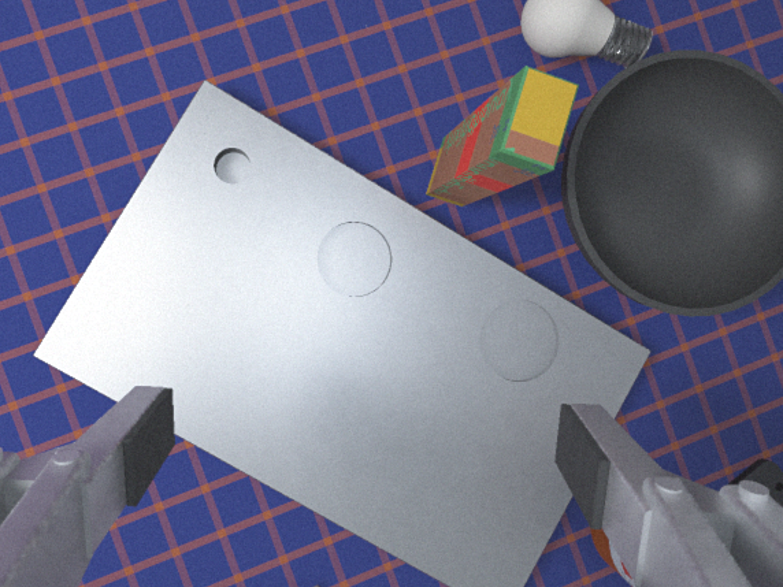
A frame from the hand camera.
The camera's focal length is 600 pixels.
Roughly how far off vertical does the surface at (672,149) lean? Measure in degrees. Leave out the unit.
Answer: 90
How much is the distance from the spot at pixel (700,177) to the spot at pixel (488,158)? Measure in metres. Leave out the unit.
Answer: 0.140
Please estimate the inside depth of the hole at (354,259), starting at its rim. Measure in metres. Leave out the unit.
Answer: 0.004
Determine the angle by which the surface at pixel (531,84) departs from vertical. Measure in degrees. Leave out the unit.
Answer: 88
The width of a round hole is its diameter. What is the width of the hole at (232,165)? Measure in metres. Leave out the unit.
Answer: 0.014
